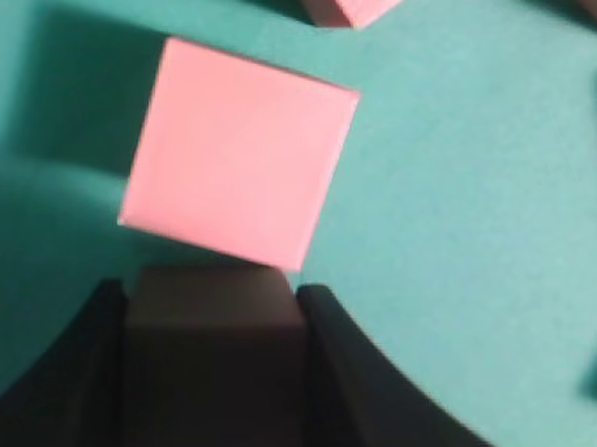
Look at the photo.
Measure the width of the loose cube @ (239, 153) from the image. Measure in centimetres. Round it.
About 3 cm.
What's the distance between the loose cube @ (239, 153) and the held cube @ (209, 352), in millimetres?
Close to 30 mm.
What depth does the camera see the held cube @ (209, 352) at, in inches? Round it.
Roughly 4 in.
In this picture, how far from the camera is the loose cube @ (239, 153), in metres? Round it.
Estimated at 0.10 m.
